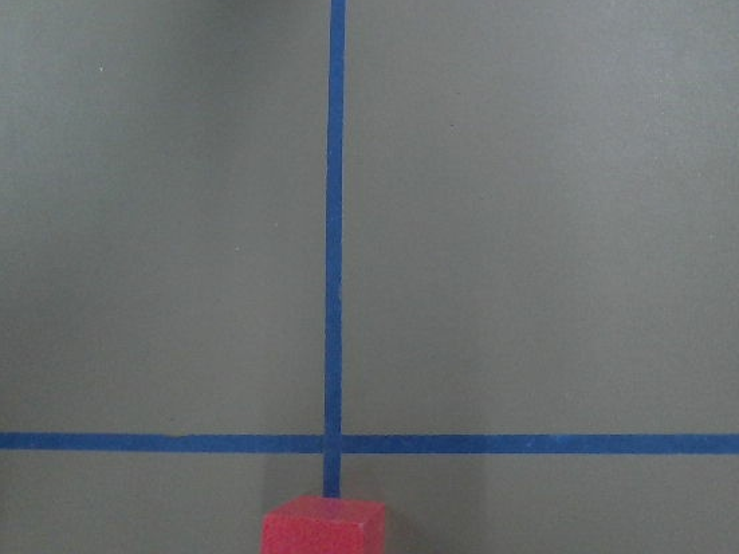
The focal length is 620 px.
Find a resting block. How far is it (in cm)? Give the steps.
Location: (310, 526)
Edges: (263, 525), (384, 525)
Size in the image = 384 - 263 = 121 px
Actual size ≈ 6.1 cm
Depth = focal length * actual size / size in the image = 620 * 6.1 / 121 = 31.3 cm
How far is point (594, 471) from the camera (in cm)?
32.4
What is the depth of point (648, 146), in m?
0.356
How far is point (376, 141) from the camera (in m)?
0.384
